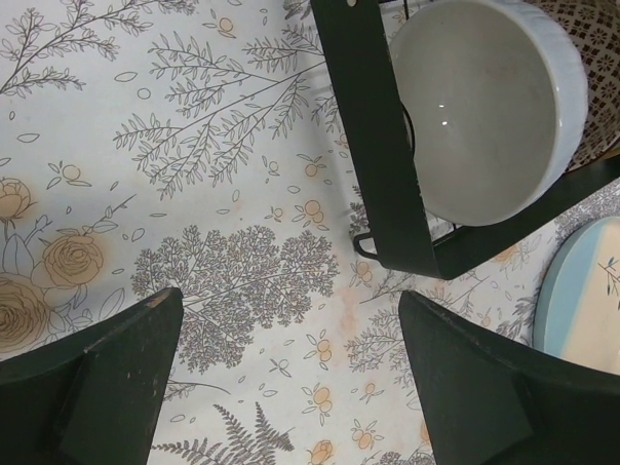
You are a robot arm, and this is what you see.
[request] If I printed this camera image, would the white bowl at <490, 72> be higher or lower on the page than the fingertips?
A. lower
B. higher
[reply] B
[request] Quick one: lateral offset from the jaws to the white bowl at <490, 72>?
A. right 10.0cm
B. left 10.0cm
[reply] A
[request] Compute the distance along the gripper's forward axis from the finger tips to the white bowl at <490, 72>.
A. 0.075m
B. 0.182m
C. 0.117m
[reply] C
